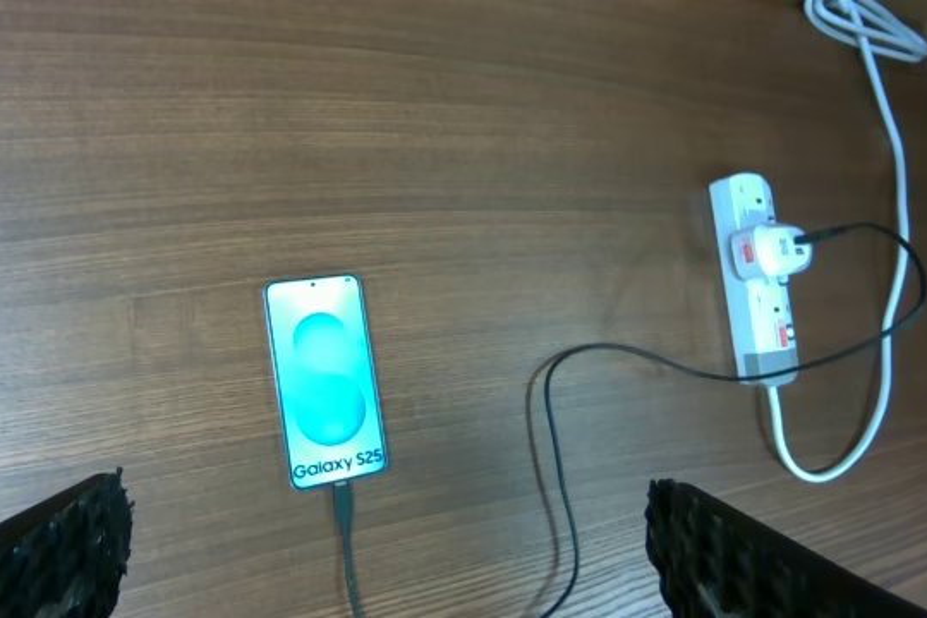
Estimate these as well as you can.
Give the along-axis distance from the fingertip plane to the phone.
27.7 cm
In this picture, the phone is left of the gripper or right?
left
